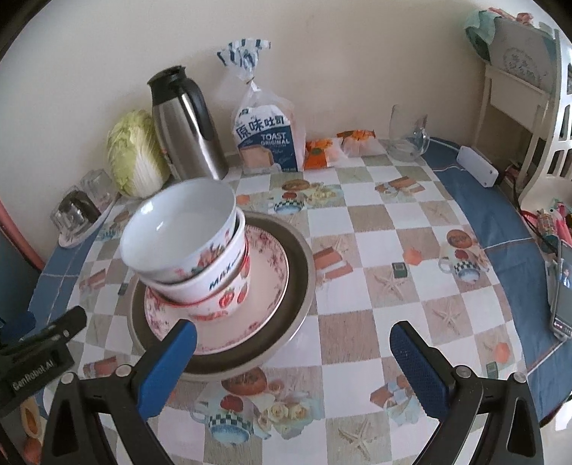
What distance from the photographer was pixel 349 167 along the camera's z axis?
0.462 metres

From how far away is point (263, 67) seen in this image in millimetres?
438

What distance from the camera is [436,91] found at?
0.438 metres

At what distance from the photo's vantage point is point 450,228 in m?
0.318

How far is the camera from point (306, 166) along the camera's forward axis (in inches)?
18.29

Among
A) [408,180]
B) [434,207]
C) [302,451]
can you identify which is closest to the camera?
[302,451]

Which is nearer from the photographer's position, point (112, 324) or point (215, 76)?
point (112, 324)

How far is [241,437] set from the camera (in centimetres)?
17.1

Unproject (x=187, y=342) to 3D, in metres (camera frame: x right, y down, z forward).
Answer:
(-0.046, 0.050, 0.091)

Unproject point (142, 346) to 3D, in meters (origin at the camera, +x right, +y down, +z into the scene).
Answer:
(-0.152, 0.115, 0.189)

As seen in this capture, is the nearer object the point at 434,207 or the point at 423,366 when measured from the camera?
the point at 423,366

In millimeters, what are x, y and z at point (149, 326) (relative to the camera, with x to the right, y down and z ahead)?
(-149, 98, 206)

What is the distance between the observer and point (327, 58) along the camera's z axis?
0.420 m

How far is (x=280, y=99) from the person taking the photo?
39.4cm

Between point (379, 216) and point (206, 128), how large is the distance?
33.2 cm

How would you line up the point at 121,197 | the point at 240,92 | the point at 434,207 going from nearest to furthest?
the point at 434,207
the point at 240,92
the point at 121,197

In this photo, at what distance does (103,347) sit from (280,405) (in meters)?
0.296

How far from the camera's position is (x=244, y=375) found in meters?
0.223

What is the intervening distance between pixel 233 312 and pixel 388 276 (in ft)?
0.658

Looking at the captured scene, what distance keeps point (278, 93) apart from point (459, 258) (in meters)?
0.506

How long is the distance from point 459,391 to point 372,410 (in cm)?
18.6

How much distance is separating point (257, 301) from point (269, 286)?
0.072 feet
